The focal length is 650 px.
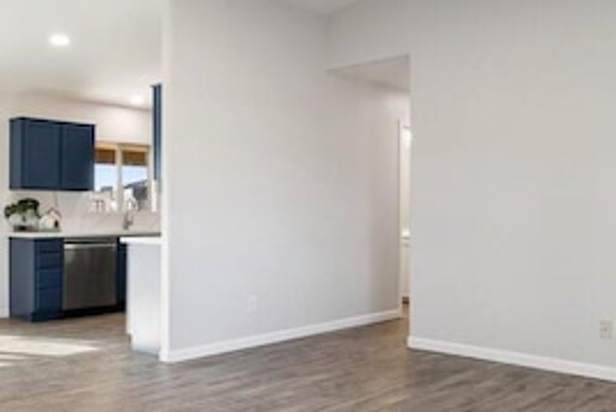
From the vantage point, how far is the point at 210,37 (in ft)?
16.6

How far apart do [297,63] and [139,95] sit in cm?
326

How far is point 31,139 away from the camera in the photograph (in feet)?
25.1

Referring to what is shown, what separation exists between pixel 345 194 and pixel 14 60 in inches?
141

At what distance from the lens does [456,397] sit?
4.00 metres

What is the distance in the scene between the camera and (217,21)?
5.13 metres

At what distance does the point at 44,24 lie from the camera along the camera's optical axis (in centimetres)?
548

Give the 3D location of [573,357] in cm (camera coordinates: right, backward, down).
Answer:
(186, -458, 107)

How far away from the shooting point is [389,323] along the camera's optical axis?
654 cm

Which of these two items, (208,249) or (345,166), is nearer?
(208,249)

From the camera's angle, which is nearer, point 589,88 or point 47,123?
point 589,88

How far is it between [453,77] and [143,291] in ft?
9.94

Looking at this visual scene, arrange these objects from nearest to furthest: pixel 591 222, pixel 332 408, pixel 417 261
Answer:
pixel 332 408 → pixel 591 222 → pixel 417 261

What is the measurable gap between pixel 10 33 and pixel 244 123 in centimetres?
225

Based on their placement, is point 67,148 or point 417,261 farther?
point 67,148

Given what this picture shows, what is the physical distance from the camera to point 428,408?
377 cm

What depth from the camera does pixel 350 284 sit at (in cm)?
638

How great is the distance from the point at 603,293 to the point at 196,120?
317cm

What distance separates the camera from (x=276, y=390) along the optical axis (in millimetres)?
4128

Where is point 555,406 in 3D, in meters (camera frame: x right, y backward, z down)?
(1.45, -3.82, 1.17)

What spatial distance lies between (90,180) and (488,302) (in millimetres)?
5353

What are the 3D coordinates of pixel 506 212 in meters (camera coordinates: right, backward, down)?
(1.49, -4.91, 0.05)

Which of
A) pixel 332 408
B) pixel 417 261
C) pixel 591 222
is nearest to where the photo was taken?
pixel 332 408
